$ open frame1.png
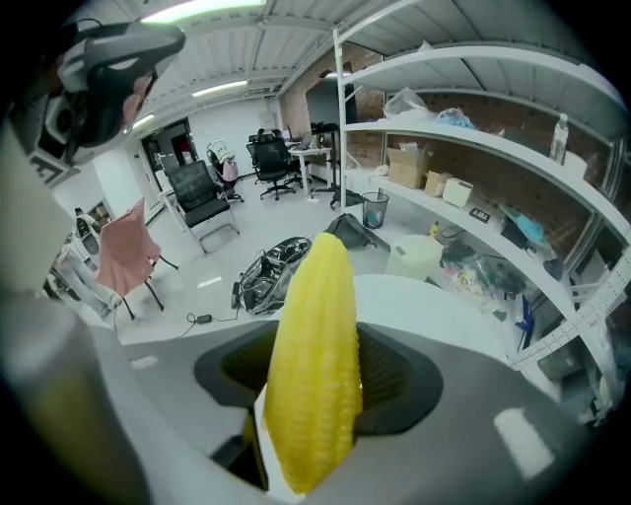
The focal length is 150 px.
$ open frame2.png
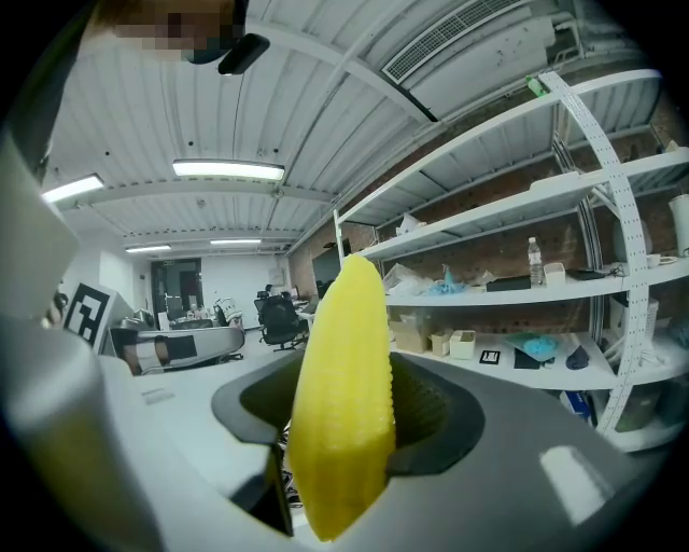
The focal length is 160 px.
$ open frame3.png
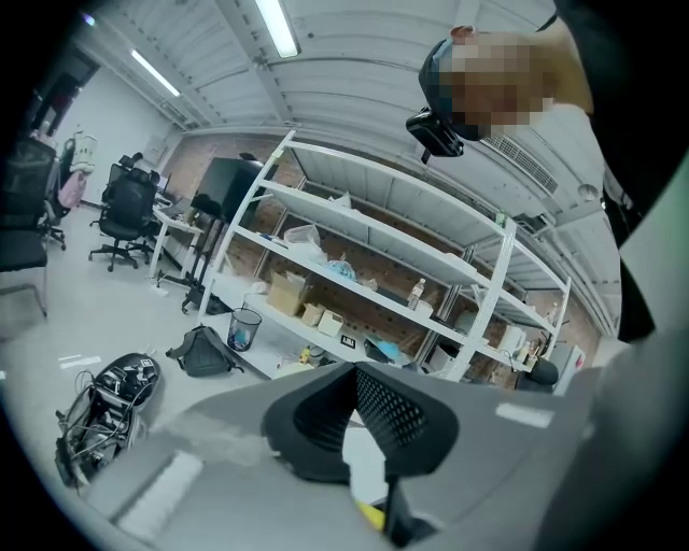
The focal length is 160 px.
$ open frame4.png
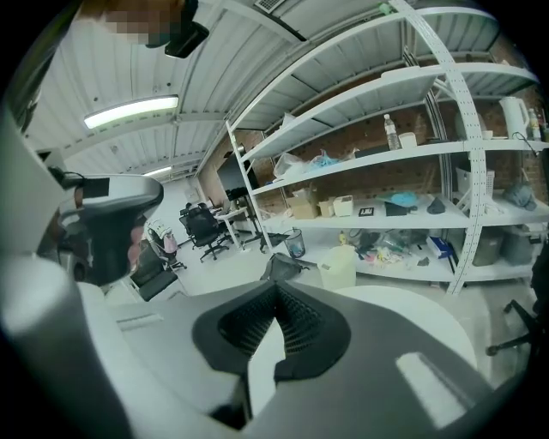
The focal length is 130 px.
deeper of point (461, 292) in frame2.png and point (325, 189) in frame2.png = point (325, 189) in frame2.png
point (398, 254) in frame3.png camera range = 1.41 m
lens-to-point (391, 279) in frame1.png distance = 0.29 m
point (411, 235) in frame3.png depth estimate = 1.54 m
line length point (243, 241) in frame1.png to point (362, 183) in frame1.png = 1.76 m
